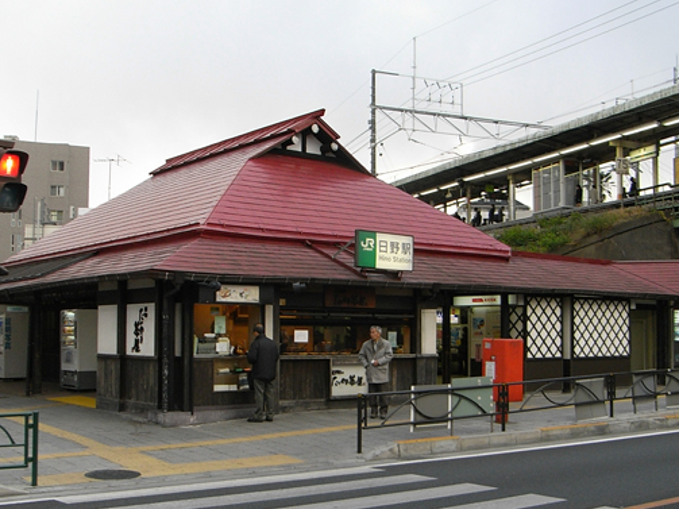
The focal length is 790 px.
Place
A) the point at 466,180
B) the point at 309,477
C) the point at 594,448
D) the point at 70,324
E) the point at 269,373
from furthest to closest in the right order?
the point at 466,180
the point at 70,324
the point at 269,373
the point at 594,448
the point at 309,477

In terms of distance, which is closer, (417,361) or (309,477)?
(309,477)

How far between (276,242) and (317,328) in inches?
86.7

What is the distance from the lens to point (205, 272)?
48.9 feet

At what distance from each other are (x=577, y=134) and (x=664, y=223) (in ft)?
20.7

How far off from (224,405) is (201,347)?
1274 mm

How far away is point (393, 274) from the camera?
18.1m

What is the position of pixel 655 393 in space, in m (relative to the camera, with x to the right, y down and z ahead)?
(6.55, 2.89, 16.94)

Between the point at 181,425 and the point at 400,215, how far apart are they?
30.7 ft

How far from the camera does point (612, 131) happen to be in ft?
114

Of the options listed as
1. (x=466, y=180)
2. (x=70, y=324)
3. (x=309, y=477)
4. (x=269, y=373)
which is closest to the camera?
(x=309, y=477)

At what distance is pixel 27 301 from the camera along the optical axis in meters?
24.1

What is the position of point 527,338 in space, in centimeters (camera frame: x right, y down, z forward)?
(509, 228, 2198)

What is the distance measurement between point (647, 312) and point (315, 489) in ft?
62.9

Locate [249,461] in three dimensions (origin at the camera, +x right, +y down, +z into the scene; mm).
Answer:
(-1349, 3072, 11752)

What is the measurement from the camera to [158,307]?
15682 millimetres

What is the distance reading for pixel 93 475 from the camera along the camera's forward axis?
10373mm

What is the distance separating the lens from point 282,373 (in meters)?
17.0

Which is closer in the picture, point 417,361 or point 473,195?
point 417,361

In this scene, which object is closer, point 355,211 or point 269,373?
point 269,373

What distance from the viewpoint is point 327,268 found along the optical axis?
17.4 metres

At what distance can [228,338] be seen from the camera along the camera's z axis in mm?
16496

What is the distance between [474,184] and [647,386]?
96.0ft
